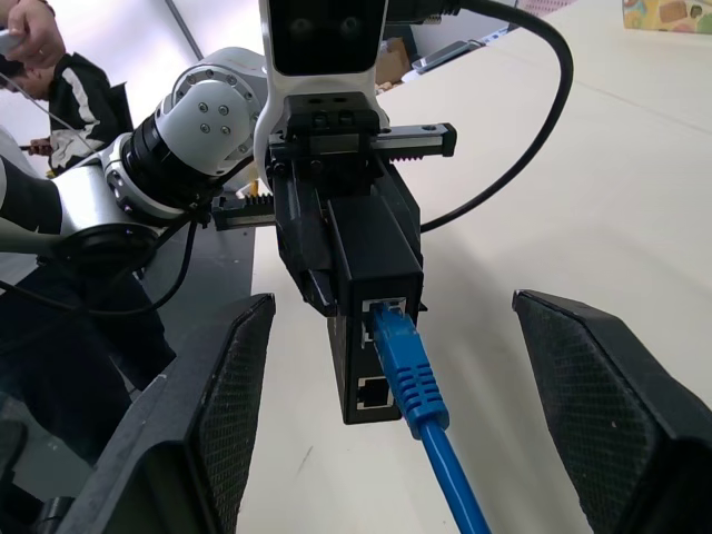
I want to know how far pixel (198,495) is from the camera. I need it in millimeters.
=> 62
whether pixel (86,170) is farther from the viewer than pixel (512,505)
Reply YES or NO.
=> YES
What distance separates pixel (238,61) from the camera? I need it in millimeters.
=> 252
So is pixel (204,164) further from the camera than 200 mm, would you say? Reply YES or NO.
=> YES
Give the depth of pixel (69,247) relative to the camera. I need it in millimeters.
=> 284
